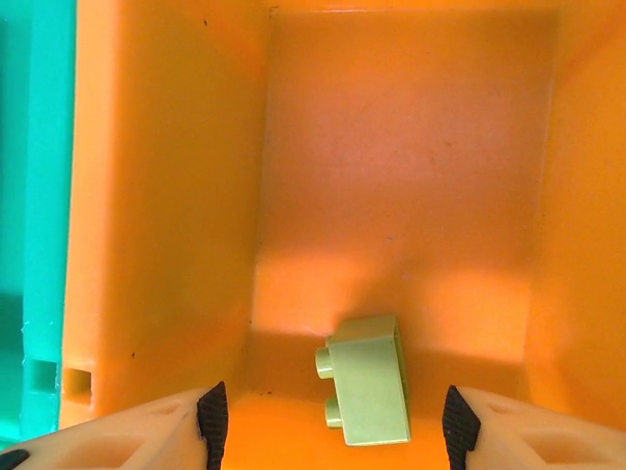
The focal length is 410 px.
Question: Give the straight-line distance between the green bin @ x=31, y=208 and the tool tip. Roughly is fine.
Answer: 8 centimetres

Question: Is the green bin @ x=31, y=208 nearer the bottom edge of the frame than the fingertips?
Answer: no

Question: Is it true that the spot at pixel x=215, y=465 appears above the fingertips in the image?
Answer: no

